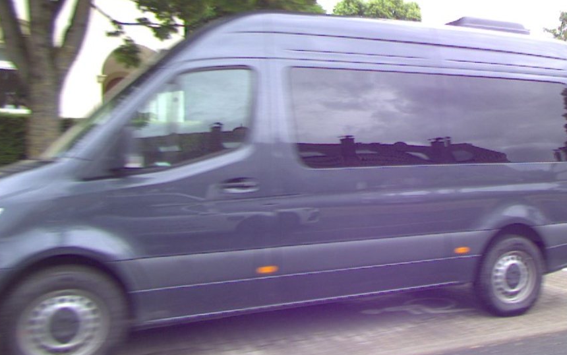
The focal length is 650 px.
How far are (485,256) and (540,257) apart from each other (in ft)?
2.47

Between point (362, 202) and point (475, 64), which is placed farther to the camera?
point (475, 64)

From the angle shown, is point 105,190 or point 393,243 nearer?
point 105,190

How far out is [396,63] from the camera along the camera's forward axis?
17.9ft

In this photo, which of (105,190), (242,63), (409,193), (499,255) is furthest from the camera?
(499,255)

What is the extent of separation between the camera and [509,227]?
581 cm

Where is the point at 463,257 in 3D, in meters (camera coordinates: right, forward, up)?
(1.58, 5.63, -0.69)

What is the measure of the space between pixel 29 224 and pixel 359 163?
2.30 m

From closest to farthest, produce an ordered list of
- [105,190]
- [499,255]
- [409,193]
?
[105,190]
[409,193]
[499,255]

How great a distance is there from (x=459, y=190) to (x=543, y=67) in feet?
4.92

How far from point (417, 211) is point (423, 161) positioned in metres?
0.42

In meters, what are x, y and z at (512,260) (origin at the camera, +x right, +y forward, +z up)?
(2.07, 5.69, -0.74)

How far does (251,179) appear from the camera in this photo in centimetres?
508

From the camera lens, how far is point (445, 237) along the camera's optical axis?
18.2 feet

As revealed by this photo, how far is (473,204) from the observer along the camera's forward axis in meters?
5.65

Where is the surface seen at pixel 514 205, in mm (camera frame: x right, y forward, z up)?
(2090, 5677, -256)

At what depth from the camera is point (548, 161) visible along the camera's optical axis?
19.3 ft

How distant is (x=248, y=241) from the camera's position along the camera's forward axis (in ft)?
16.4

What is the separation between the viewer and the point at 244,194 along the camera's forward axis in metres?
5.02

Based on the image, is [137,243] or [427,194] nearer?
[137,243]

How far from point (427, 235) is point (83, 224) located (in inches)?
106

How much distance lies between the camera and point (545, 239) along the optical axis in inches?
234

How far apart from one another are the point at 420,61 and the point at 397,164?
36.7 inches
